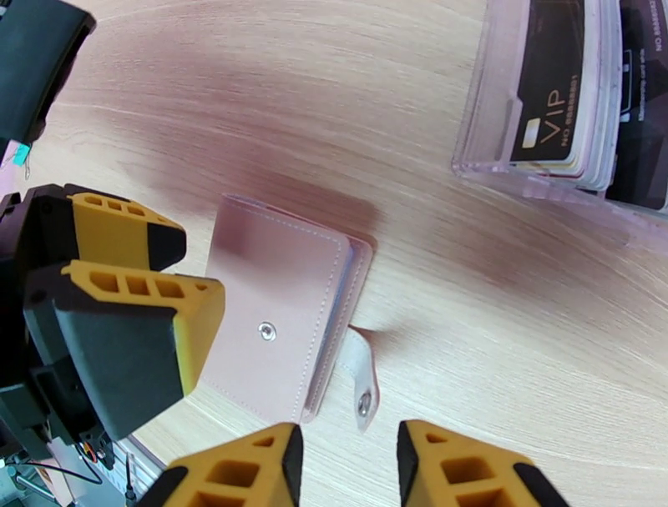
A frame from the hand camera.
> Please compare the surface at <527, 51> and the surface at <84, 182> and say which is nearer to the camera.
Should be the surface at <527, 51>.
> the surface at <178, 483> further than 0.03 m from cam
Return a boolean.
true
> Which of the surface at <68, 356> and the surface at <211, 275> is the camera farther from?
The surface at <211, 275> is more distant.
> Which one is deeper in the image, the surface at <500, 85> or the surface at <159, 377>?
Looks like the surface at <500, 85>.
> Judging from the image, how far is the surface at <500, 85> from the surface at <84, 182>? Answer in m. Round it.
Approximately 0.31 m.
